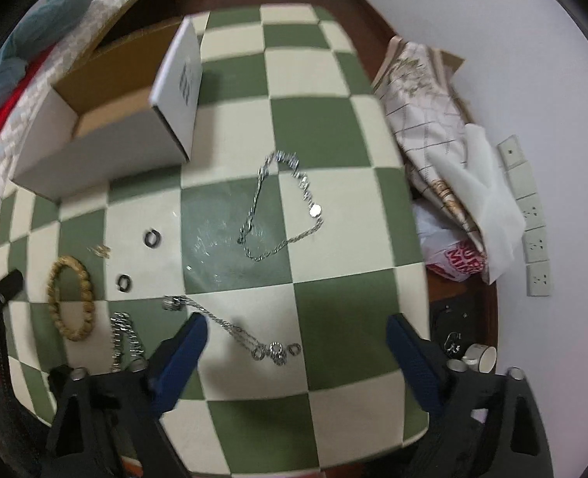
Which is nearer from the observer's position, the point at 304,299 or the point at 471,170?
the point at 304,299

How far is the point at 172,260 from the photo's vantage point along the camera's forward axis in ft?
0.516

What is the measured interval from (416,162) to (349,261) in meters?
0.439

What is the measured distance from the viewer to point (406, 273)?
166 millimetres

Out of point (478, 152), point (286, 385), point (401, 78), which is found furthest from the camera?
point (401, 78)

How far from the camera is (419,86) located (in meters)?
0.472

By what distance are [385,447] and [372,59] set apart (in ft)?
4.031

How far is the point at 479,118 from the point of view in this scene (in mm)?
508

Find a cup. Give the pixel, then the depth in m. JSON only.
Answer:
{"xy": [481, 357], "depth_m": 0.475}

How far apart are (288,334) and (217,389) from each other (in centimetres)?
6.8

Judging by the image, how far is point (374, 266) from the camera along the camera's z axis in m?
0.166

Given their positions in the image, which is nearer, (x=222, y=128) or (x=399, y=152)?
(x=222, y=128)

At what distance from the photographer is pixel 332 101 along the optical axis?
0.631ft

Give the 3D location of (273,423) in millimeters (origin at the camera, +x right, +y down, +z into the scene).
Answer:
(-16, 136, 139)

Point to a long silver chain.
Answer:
[282,207]

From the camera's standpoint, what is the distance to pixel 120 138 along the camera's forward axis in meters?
0.118

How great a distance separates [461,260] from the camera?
45.6 centimetres

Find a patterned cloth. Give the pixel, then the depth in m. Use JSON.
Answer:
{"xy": [419, 108], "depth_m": 0.463}

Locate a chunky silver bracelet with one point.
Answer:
(123, 339)

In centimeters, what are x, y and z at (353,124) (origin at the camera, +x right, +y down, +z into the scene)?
(5.2, -10.1, 18.9)

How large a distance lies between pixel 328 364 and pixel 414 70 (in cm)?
67.1
